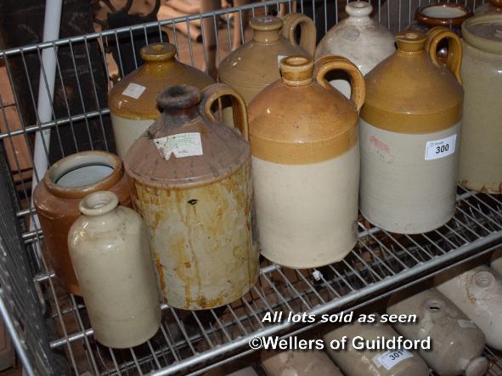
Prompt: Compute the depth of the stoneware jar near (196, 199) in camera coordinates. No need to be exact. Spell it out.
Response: one hundred fifty-six centimetres

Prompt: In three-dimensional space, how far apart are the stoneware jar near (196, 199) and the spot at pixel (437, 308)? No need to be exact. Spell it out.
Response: seventy-five centimetres

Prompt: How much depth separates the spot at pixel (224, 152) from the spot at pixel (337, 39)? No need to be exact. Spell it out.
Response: thirty-three centimetres

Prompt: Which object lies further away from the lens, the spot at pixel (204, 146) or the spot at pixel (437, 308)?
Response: the spot at pixel (437, 308)

